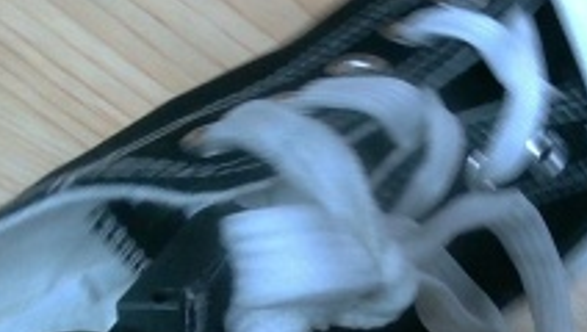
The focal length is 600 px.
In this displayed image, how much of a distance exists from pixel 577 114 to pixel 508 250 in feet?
0.14

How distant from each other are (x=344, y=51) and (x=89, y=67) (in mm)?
73

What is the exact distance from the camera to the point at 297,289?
0.09 m

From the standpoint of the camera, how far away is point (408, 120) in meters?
0.11

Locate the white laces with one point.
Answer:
(350, 255)

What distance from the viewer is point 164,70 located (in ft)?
0.57

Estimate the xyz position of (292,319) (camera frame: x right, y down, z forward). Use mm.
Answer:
(0, 22, 87)

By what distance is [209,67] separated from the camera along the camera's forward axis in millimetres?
173

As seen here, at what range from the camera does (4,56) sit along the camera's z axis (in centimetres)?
17.2

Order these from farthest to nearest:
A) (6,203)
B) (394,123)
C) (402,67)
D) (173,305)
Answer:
1. (6,203)
2. (402,67)
3. (394,123)
4. (173,305)

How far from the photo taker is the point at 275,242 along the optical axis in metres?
0.09

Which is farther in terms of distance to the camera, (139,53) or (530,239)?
(139,53)

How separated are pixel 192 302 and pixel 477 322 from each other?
0.220 feet

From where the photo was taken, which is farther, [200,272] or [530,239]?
[530,239]

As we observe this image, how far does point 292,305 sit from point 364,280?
11mm

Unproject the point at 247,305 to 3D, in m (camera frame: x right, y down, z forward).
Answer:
(-0.006, 0.020, 0.085)

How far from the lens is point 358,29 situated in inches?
5.51

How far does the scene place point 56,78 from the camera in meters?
0.17
